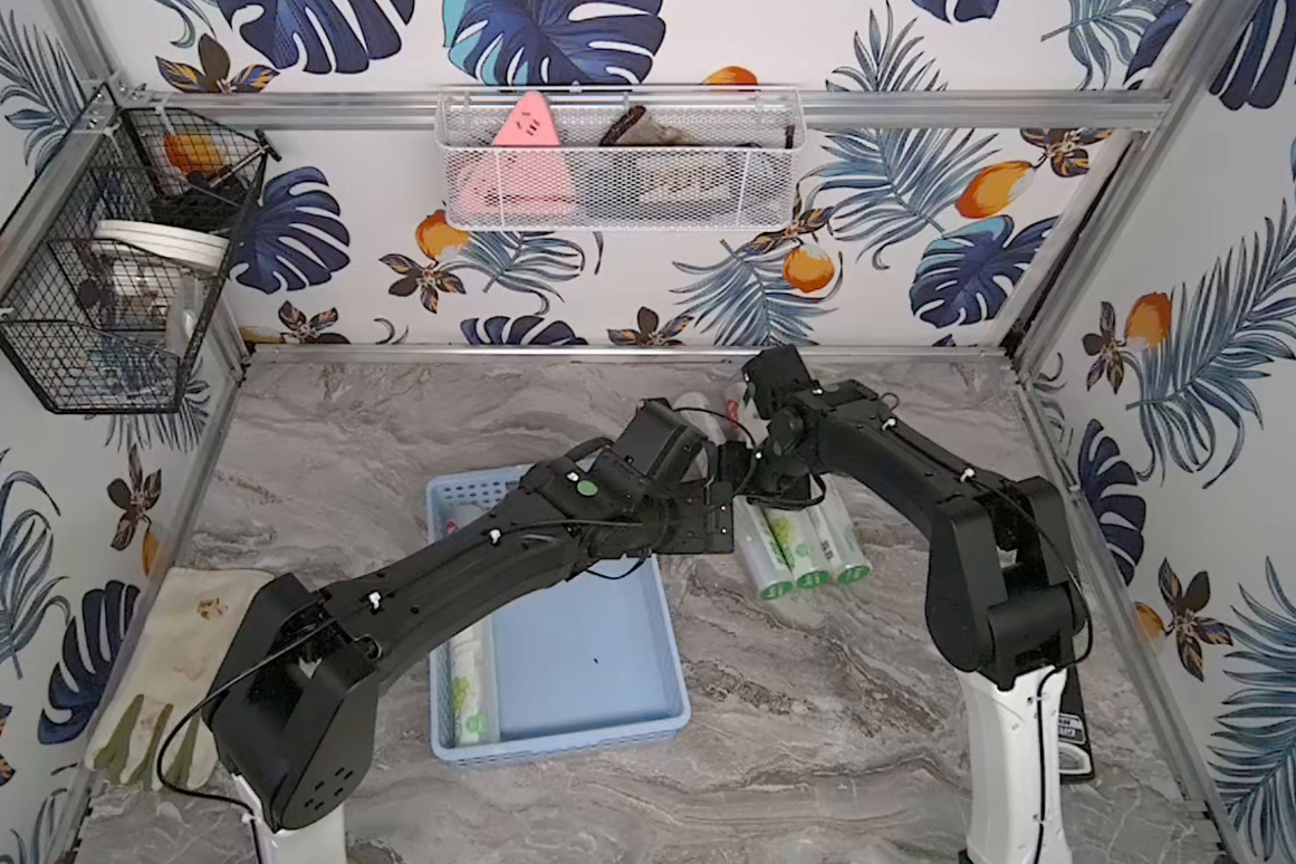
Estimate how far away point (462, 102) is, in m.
0.943
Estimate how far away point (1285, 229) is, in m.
0.809
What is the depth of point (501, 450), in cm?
113.3
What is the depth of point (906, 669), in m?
0.933
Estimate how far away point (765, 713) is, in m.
0.903
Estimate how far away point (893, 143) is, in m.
1.021
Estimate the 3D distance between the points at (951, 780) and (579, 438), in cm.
59.7
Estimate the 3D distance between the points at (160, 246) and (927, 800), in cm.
93.5
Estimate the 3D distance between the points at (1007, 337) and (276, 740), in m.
1.196
